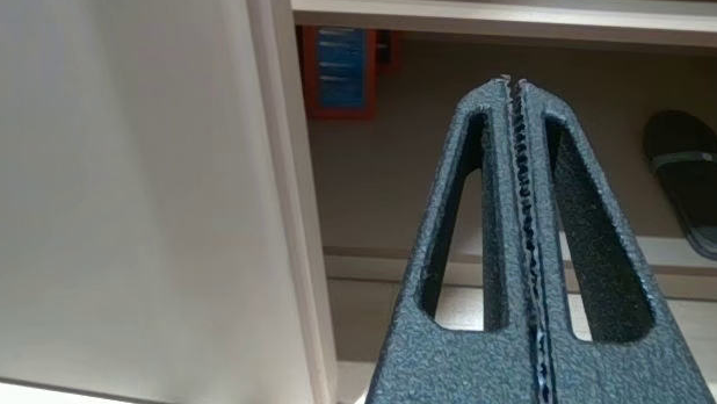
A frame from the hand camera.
From the lens, the spot at pixel (113, 157) is about 64.3 centimetres away.
The spot at pixel (127, 19) is at a depth of 53.9 centimetres.
In this photo, of the spot at pixel (686, 105) and the spot at pixel (268, 222), the one closer to the camera is the spot at pixel (268, 222).
